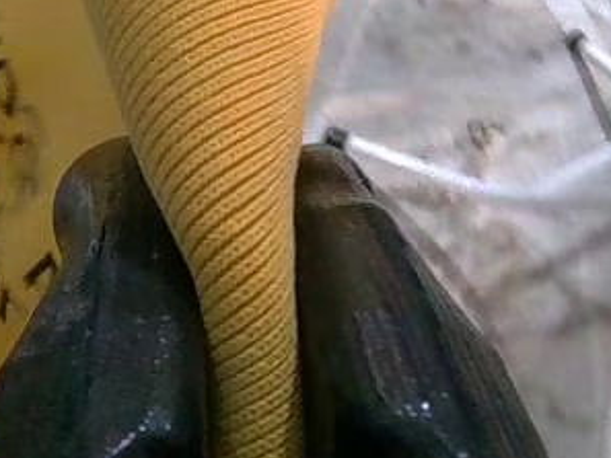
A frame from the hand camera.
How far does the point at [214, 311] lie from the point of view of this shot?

Roughly 6.3cm from the viewpoint.

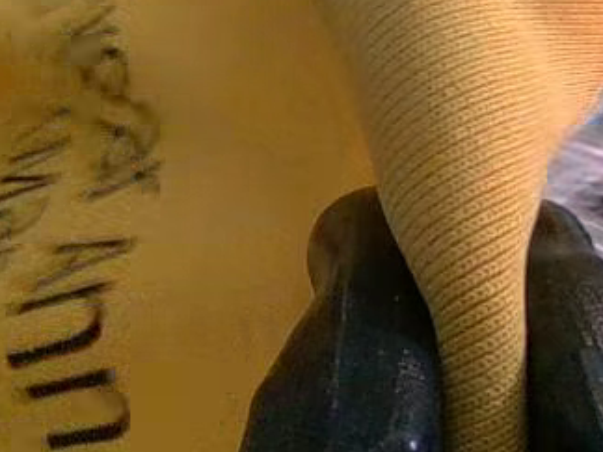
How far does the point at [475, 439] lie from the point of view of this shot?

Roughly 6.3cm from the viewpoint.

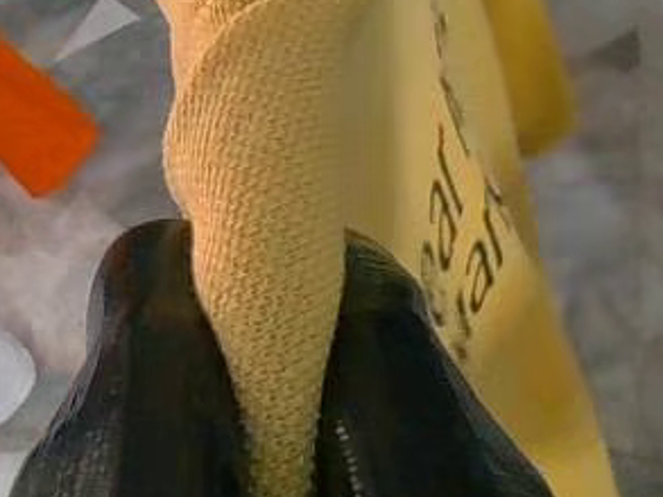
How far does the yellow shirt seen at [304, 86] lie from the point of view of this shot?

Roughly 7.7cm from the viewpoint.

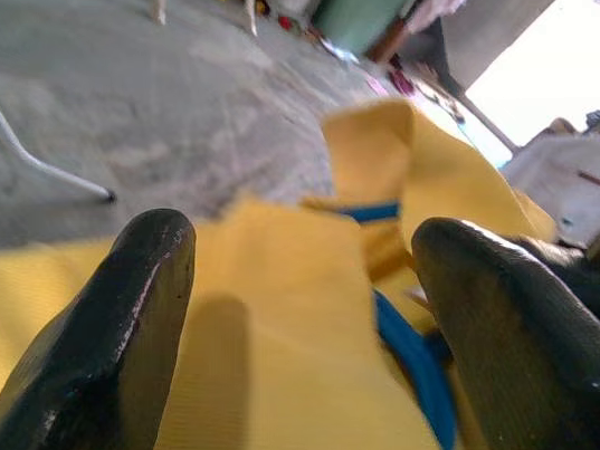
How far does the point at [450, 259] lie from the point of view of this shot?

Roughly 9.2cm from the viewpoint.

